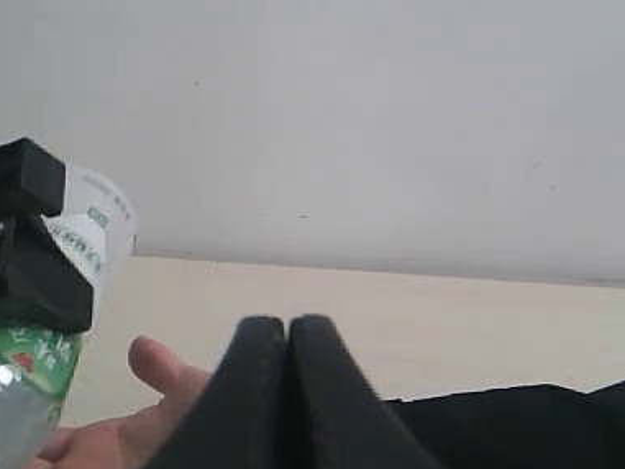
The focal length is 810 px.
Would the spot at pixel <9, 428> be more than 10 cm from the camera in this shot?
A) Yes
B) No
A)

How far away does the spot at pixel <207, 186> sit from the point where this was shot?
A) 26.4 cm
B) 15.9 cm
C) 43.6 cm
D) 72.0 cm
D)

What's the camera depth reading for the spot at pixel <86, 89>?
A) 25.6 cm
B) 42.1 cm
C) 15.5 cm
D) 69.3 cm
D)

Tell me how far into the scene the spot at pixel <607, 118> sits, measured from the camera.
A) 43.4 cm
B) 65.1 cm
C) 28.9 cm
B)

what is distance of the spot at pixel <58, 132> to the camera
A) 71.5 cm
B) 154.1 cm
A)

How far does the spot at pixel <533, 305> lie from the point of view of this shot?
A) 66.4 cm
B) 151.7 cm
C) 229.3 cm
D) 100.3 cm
A)

